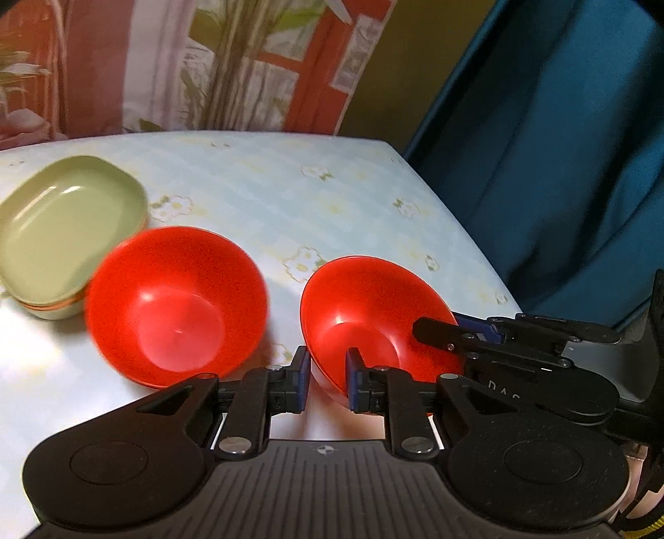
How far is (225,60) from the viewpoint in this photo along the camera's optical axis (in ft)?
1.224

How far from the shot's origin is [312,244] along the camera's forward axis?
0.320 metres

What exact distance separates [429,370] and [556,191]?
1.047 feet

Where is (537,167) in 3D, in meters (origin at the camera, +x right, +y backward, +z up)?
(0.288, -0.331, 0.152)

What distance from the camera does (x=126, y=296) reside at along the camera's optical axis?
0.608 ft

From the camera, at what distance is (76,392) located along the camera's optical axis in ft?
0.495

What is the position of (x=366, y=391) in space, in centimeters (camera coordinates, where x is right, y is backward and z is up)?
(1.4, -10.1, -3.9)

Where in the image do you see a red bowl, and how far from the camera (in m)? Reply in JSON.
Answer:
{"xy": [365, 315], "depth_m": 0.227}

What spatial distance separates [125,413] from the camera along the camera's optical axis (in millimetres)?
62

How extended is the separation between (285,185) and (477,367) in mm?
301

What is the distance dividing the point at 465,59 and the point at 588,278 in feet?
1.732

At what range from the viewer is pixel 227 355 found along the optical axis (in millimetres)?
193

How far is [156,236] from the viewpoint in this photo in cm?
19.7

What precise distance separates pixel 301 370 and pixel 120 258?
0.502ft

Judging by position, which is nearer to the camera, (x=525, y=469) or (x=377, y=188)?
(x=525, y=469)

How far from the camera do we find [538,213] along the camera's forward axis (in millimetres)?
350

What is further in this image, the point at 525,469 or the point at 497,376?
the point at 497,376

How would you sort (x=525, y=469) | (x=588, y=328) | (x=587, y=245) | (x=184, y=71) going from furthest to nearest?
(x=184, y=71) > (x=587, y=245) > (x=588, y=328) > (x=525, y=469)

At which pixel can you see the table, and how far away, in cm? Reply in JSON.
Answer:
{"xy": [352, 199], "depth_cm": 39.8}
